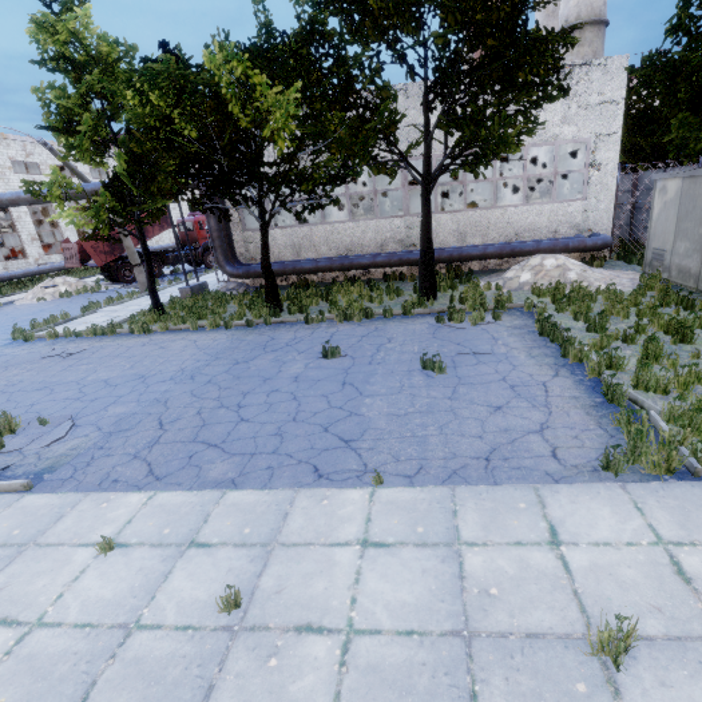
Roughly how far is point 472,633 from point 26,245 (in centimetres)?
4664

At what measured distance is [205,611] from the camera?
13.0 feet

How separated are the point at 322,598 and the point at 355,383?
5179 mm

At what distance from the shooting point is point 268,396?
28.5 ft

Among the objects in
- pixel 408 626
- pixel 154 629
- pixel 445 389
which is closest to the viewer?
pixel 408 626

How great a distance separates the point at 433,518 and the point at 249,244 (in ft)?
64.0

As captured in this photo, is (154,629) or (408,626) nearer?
(408,626)

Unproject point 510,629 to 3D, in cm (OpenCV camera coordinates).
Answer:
(132, 231, 334)

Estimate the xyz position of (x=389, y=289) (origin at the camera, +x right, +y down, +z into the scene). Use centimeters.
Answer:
(155, -233, 1664)

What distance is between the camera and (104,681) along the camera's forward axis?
346 centimetres

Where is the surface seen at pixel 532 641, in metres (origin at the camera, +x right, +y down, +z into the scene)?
(1.46, 2.34, 3.22)

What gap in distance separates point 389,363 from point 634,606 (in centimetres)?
678

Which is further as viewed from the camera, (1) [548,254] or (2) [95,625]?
(1) [548,254]

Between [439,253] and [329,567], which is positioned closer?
[329,567]

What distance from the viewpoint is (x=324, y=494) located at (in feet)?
17.8

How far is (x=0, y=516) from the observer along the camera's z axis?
19.3 ft

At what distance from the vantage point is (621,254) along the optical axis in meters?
18.7

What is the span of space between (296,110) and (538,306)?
11.2 meters

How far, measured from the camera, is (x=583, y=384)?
747 cm

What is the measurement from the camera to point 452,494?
507 cm

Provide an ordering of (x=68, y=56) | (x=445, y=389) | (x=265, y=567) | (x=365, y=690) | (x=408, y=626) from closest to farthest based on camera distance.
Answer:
(x=365, y=690) → (x=408, y=626) → (x=265, y=567) → (x=445, y=389) → (x=68, y=56)

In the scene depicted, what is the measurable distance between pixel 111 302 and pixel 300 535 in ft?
67.2

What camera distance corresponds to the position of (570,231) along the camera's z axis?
19.3m
